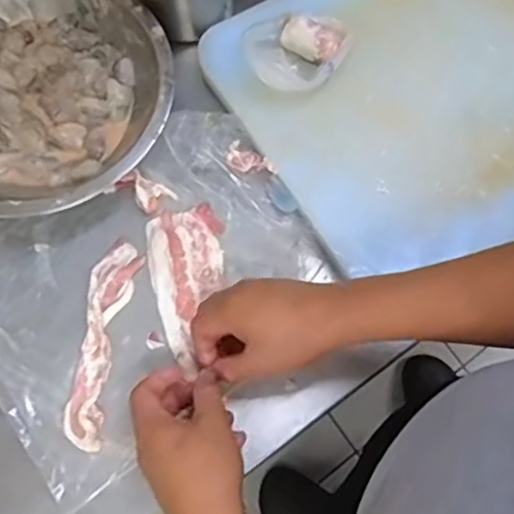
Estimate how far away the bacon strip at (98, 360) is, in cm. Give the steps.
Endpoints: (123, 241), (76, 447)
Real size ≈ 18.3 cm
Size in pixels = √((123 - 76)² + (447 - 241)²) = 211 px
Focal length ≈ 650 px
Depth = focal length × real size / size in pixels = 650 × 18.3 / 211 = 56.4 cm
